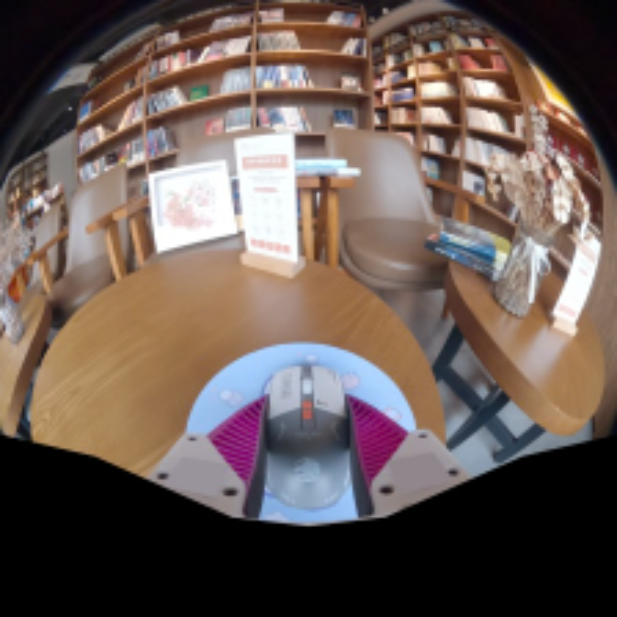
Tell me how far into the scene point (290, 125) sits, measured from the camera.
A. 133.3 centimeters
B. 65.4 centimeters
A
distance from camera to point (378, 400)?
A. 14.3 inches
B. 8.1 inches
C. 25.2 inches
B
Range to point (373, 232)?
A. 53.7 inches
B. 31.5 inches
B
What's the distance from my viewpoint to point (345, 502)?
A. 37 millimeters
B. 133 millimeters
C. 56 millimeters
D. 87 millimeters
B
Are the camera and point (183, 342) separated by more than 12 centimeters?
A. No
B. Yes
B
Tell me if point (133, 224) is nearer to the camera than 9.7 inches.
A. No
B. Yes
A
